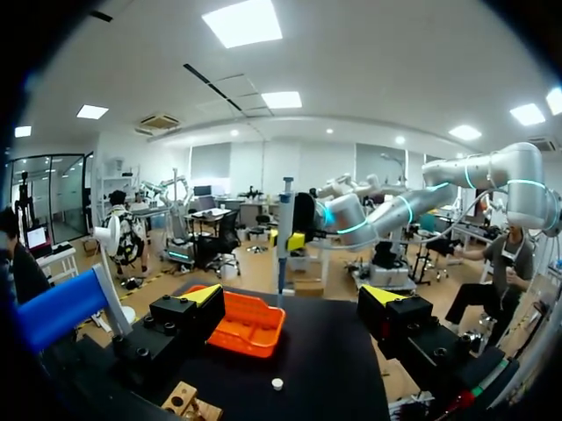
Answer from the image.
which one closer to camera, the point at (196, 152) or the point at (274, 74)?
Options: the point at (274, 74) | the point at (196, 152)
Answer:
the point at (274, 74)
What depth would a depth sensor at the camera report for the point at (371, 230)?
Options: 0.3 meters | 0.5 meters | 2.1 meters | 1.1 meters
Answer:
0.5 meters
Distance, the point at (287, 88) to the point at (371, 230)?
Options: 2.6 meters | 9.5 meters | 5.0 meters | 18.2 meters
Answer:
2.6 meters
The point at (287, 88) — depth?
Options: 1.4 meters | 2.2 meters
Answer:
2.2 meters
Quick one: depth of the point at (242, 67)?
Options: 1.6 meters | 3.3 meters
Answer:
1.6 meters
